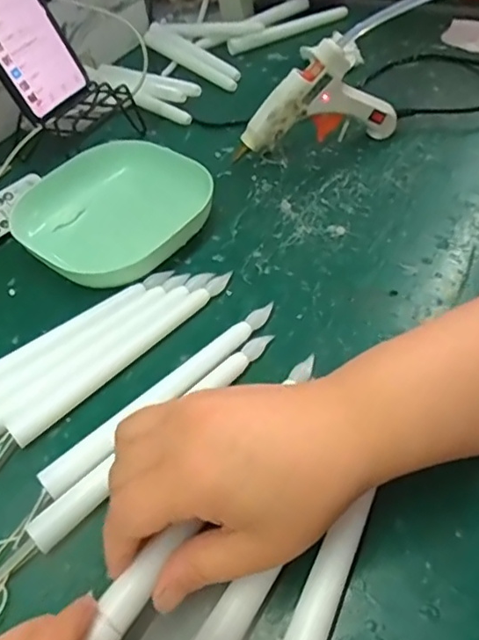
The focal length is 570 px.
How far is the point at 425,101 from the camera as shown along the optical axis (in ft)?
1.764

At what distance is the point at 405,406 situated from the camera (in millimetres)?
255

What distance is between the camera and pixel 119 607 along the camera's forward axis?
0.837ft

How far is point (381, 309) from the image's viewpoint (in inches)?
14.96

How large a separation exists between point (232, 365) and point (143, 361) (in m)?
0.062

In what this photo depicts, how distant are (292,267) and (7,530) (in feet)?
0.797

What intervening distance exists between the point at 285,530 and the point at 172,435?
60mm

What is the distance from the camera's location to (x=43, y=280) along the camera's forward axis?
0.429m

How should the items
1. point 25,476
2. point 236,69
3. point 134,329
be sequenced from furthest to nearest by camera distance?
1. point 236,69
2. point 134,329
3. point 25,476

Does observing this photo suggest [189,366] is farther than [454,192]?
No

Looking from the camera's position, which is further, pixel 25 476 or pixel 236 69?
pixel 236 69

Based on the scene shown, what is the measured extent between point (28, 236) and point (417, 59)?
1.405 ft

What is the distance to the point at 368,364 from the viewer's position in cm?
27.5

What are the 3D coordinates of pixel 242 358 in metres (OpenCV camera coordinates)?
(0.001, 0.023, 0.356)

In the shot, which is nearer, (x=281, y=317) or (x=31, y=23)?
(x=281, y=317)

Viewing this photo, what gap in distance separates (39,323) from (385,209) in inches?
10.74

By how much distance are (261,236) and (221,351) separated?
11.9cm

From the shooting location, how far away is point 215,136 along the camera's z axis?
1.743ft

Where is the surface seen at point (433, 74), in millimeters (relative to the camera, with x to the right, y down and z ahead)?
(195, -246, 566)

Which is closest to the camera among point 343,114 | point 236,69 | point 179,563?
point 179,563

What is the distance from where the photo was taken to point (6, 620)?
0.920ft

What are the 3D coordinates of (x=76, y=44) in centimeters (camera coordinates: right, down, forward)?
(-18.3, -31.1, 61.5)

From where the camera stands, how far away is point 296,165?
492 millimetres
